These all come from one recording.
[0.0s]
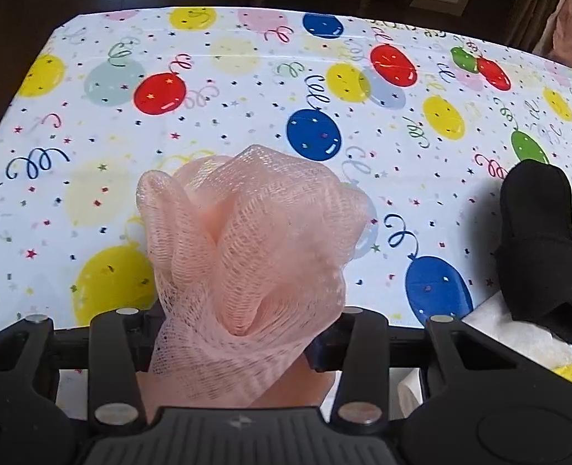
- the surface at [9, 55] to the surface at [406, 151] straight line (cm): 153.7
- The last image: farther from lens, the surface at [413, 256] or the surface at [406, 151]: surface at [406, 151]
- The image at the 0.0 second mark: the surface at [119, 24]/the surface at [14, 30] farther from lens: surface at [14, 30]
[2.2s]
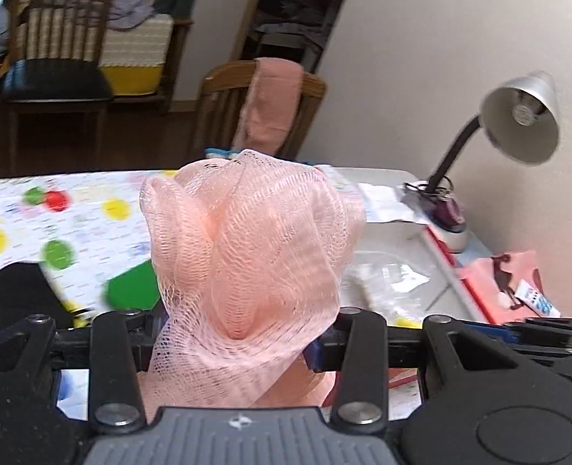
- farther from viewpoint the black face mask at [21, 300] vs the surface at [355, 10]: surface at [355, 10]
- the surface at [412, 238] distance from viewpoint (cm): 65.7
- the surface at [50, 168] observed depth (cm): 152.5
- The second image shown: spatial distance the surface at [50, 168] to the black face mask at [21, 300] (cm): 137.8
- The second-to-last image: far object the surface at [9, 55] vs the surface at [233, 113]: surface at [9, 55]
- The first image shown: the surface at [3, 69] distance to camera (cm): 114.6
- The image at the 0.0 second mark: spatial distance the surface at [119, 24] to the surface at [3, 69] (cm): 128.1
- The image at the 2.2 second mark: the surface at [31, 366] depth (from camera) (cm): 6.9
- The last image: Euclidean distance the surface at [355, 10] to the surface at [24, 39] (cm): 132.9
